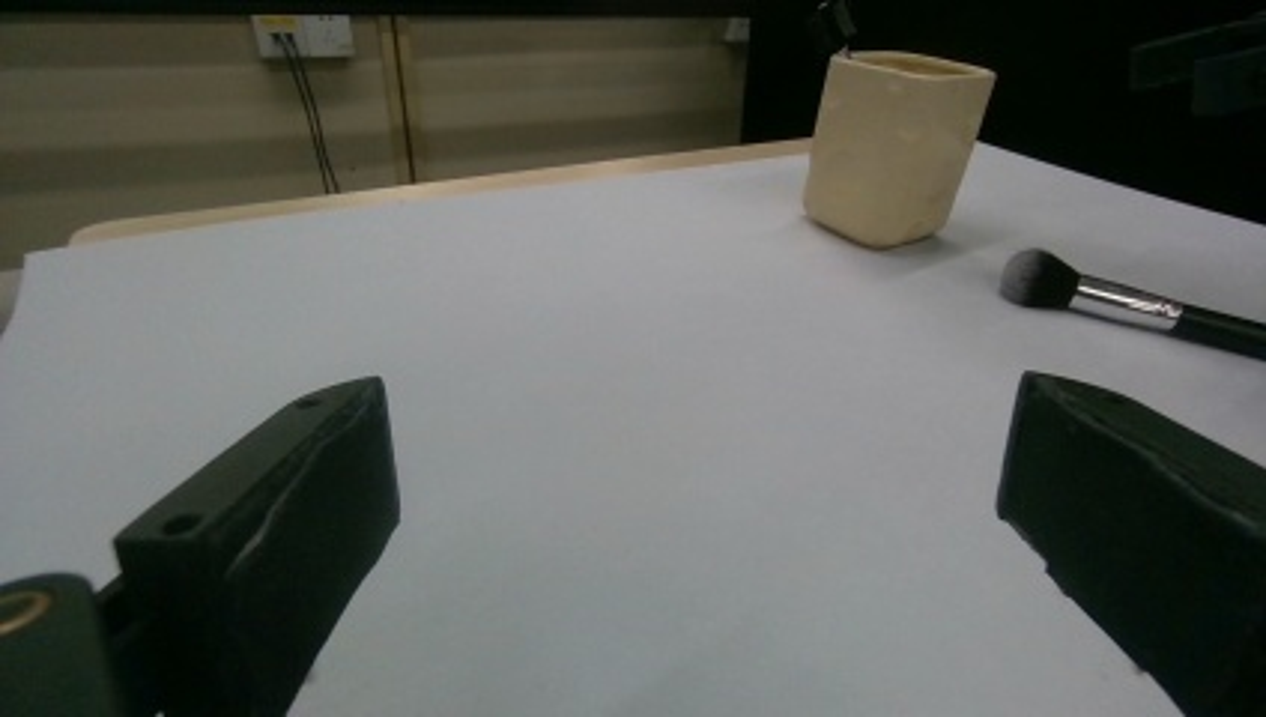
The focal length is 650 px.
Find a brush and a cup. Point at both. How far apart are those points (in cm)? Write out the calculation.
Brush: at (1133, 303), depth: about 35.5 cm
Cup: at (897, 144), depth: about 38.5 cm
Difference in the image plane: about 15.3 cm
Depth difference = 38.5 - 35.5 = 3.0 cm
Straight-line distance = sqrt(difference in the image plane^2 + depth difference^2) = sqrt(15.3^2 + 3.0^2) = 15.6 cm
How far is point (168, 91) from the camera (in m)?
1.173
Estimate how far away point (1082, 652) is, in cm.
18.9
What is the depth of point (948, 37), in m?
1.050
